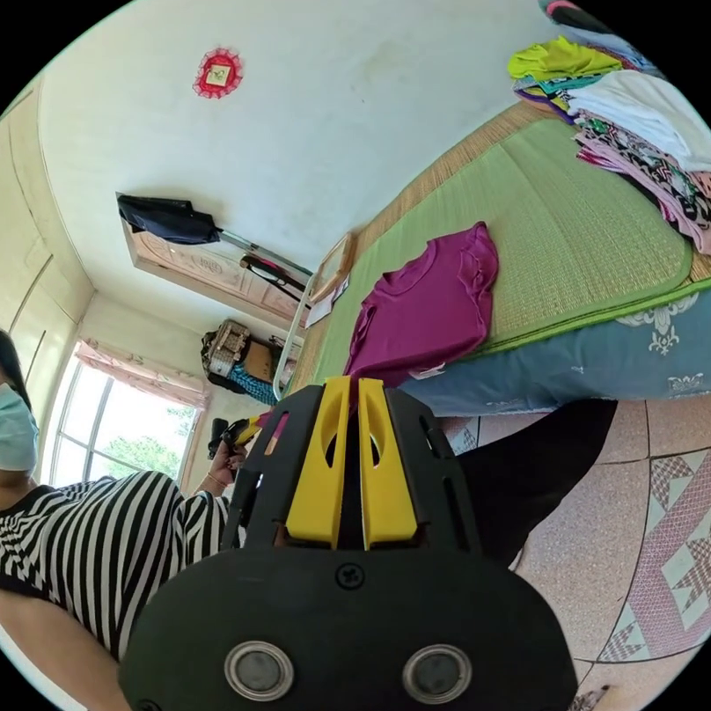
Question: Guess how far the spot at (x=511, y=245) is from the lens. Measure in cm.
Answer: Roughly 42.3 cm.

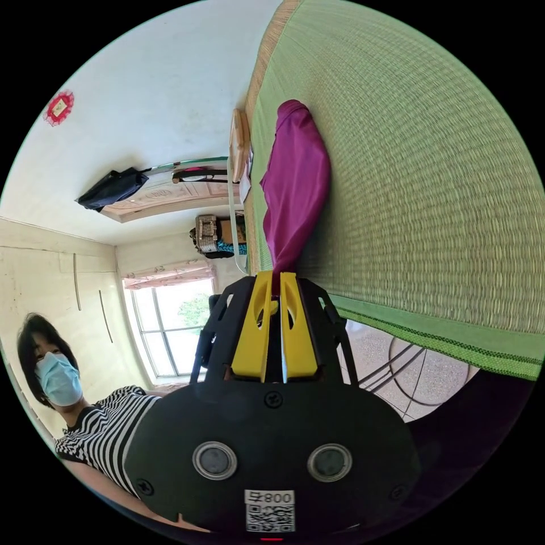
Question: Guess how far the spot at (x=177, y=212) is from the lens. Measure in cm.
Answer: Roughly 182.8 cm.

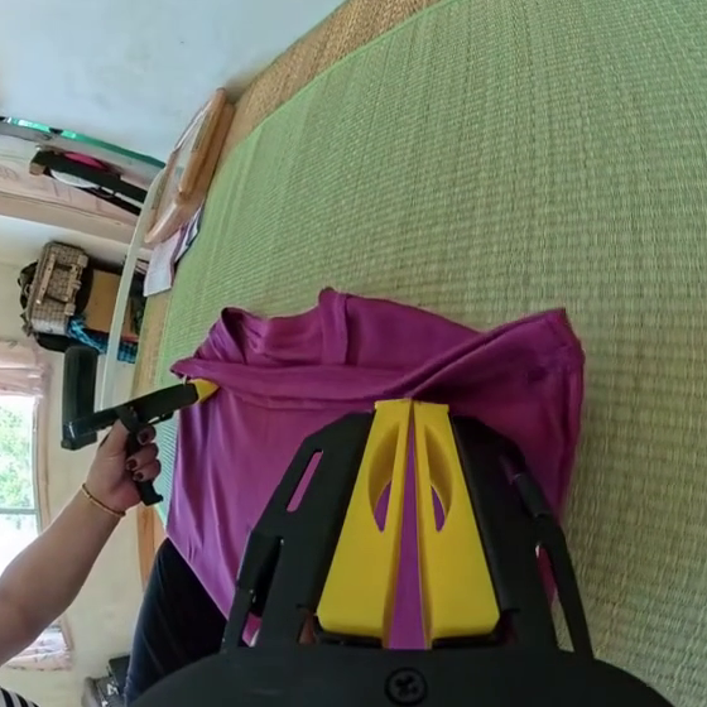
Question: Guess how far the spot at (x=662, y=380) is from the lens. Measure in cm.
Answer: Roughly 11.5 cm.

